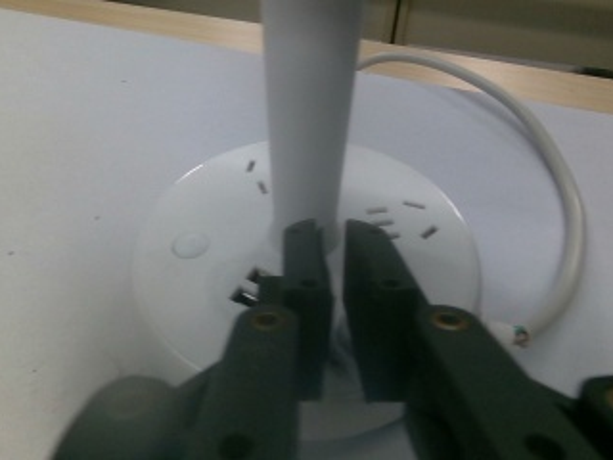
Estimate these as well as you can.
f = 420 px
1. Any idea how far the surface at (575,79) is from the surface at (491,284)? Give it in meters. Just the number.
0.248
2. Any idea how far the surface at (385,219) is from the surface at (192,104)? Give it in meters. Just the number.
0.162
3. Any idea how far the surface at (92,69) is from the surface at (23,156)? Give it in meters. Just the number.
0.099
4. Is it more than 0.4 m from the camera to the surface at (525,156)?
No
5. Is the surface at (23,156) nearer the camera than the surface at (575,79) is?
Yes
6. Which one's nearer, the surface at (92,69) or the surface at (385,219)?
surface at (385,219)
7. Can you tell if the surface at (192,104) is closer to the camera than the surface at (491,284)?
No
